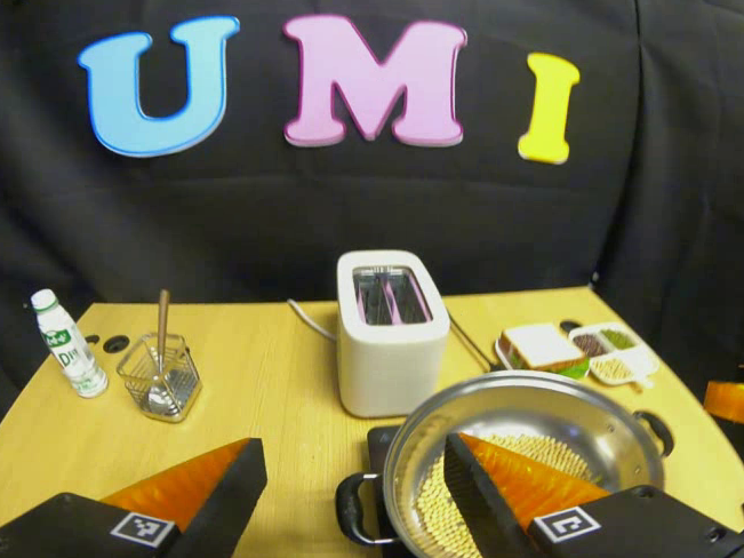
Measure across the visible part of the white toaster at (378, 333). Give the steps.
Physical size ≈ 12.1 cm
Edge pixels: (338, 334), (448, 333)
Size in pixels = √((448 - 338)² + (334 - 333)²) = 110 px
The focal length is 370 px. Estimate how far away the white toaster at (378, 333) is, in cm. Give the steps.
Depth = focal length × physical size / size in pixels = 370 × 12.1 / 110 = 40.7 cm
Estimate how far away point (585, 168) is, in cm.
77.5
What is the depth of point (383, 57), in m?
0.589
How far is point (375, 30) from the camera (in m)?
0.554
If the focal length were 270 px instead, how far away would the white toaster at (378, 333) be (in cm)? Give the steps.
Depth = focal length × physical size / size in pixels = 270 × 12.1 / 110 = 29.7 cm
